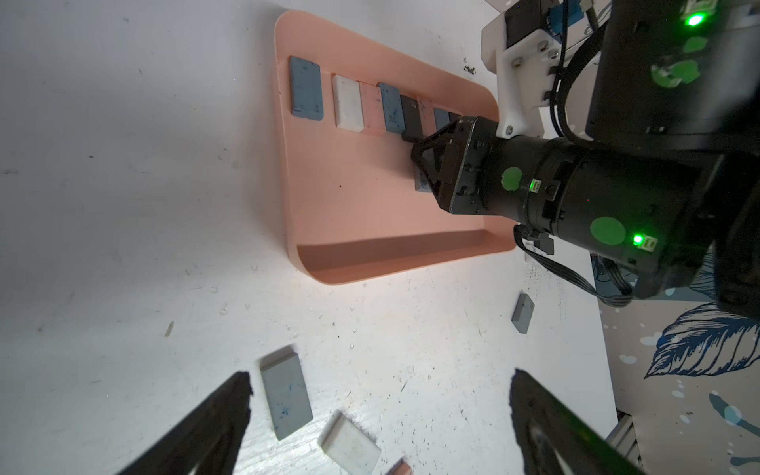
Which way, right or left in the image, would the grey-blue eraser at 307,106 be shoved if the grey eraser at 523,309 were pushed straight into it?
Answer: Left
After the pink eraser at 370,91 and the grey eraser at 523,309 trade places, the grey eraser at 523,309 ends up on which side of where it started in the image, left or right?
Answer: Left
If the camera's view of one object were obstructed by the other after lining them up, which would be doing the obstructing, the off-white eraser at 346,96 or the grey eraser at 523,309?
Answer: The off-white eraser
